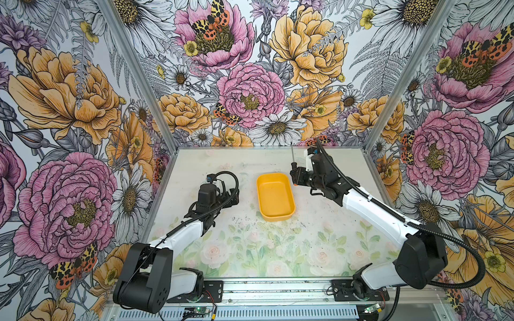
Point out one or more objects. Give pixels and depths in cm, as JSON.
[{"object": "yellow plastic bin", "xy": [275, 198], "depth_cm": 99.7}]
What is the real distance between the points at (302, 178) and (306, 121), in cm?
50.2
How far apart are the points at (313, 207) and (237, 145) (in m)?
0.600
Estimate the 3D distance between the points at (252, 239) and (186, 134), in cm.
72.4
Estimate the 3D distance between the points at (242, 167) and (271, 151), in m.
0.209
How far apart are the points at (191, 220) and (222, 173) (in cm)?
22.9
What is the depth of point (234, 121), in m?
1.130
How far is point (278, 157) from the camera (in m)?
1.214
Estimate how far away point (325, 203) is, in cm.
100.0
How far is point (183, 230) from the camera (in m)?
0.557
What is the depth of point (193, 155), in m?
1.206
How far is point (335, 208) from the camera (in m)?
0.979
